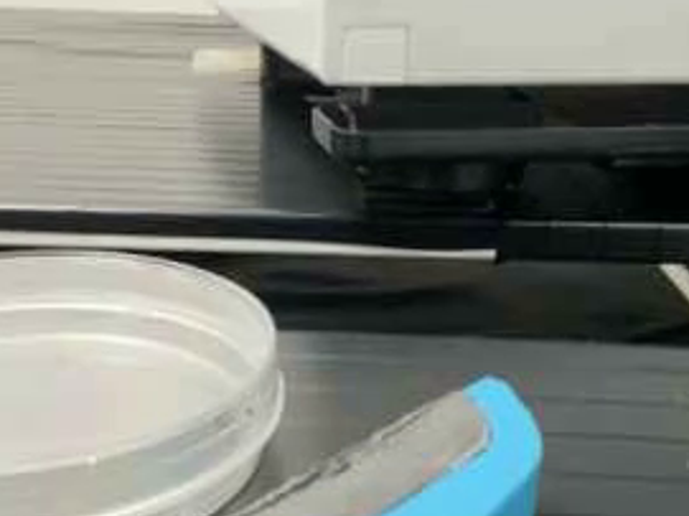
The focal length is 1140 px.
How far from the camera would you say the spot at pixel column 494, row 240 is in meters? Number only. 0.393
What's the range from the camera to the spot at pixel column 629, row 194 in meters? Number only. 0.416
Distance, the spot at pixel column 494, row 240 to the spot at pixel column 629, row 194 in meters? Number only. 0.059
